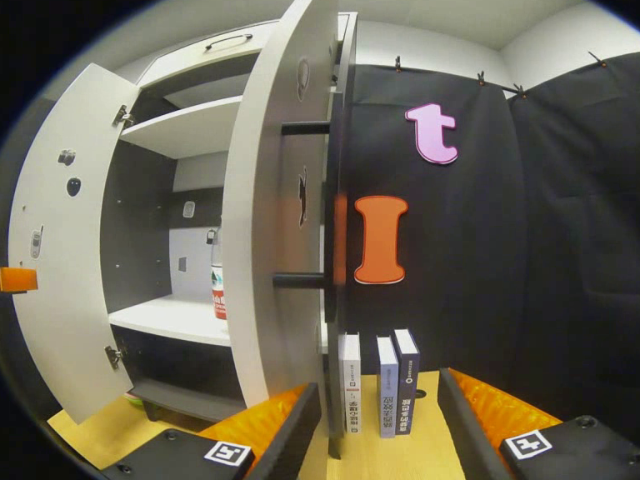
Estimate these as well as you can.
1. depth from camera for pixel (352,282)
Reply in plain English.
Somewhere near 871 mm.
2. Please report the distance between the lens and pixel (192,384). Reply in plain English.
That's 533 mm.
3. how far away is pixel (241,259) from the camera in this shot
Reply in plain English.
126 mm or so.
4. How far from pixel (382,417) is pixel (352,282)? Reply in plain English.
Straight line: 499 mm.
